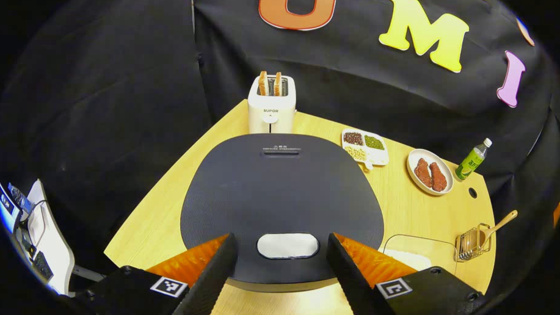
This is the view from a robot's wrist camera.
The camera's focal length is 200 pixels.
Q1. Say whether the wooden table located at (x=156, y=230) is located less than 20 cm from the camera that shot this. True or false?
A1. False.

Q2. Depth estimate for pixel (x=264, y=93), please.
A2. 46.4 cm.

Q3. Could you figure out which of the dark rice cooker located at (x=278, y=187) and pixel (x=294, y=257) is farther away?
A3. The dark rice cooker located at (x=278, y=187) lies farther out.

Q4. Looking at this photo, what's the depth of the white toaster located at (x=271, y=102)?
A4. The white toaster located at (x=271, y=102) sits about 42.7 cm away.

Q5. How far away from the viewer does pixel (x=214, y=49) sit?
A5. Looks like 66.0 cm.

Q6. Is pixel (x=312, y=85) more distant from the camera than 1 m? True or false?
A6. False.

